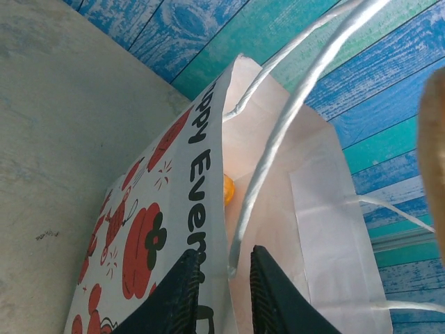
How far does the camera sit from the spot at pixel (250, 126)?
0.235 meters

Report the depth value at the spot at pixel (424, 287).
0.770 meters

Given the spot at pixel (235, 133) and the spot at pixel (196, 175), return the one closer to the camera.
The spot at pixel (196, 175)

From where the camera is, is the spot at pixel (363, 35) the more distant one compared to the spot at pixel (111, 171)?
Yes

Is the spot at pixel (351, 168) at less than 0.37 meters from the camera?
No

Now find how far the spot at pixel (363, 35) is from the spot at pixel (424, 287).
0.737 meters

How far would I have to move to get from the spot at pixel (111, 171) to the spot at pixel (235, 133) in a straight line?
0.209 meters

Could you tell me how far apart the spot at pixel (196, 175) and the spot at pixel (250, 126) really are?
0.112 meters

